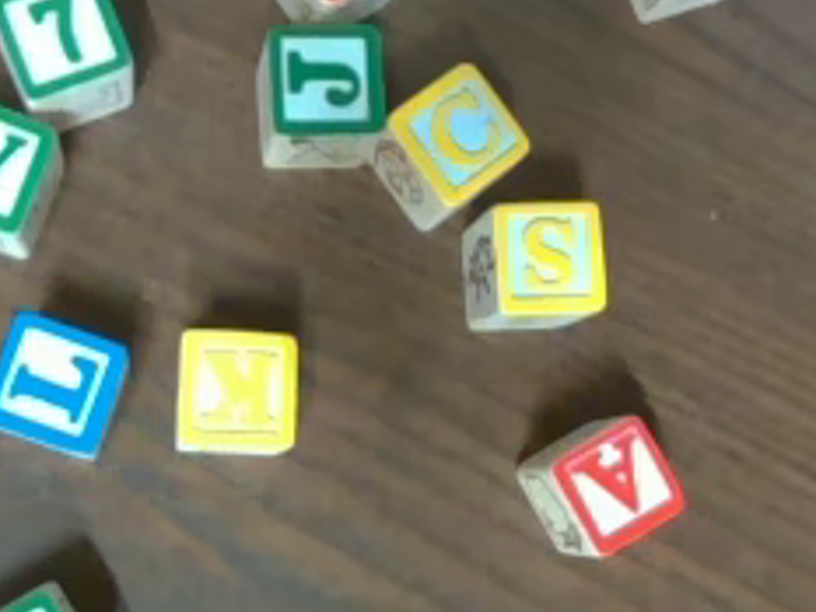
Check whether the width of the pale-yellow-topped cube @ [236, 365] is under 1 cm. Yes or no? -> No
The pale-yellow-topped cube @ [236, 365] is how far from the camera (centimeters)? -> Approx. 29.4 cm
